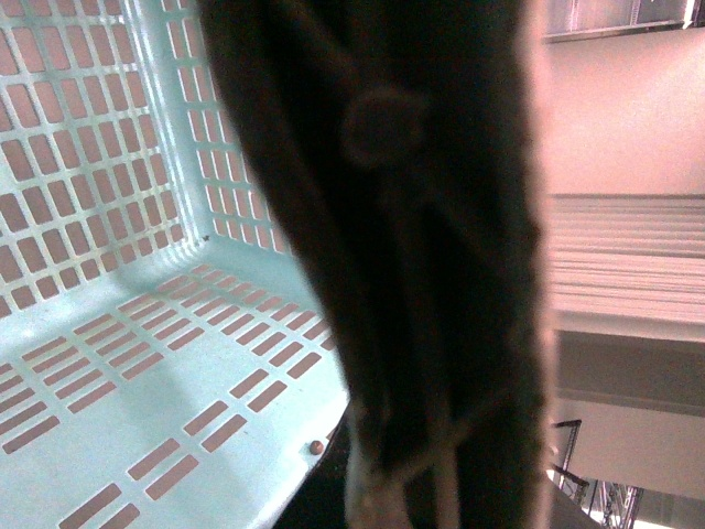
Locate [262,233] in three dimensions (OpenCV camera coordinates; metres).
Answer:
(-0.067, -0.028, 0.328)

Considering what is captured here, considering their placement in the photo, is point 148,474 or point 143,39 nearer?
point 148,474

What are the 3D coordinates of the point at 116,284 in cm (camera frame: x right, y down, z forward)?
(-16.8, 1.0, 31.1)

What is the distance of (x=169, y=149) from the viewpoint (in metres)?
0.316

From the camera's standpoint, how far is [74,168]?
27.7cm

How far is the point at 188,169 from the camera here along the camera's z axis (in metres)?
0.323

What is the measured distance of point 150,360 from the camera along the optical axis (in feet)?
0.846

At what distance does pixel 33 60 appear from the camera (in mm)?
249

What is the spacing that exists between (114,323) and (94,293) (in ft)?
0.107

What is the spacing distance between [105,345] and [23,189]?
4.13 inches

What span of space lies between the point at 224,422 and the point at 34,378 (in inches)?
4.81

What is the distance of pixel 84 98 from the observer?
27.1cm

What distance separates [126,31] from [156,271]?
0.529 feet

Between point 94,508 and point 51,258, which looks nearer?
point 94,508

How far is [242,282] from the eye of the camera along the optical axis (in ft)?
1.038

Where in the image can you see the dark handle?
(407, 219)

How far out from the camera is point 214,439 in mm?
212
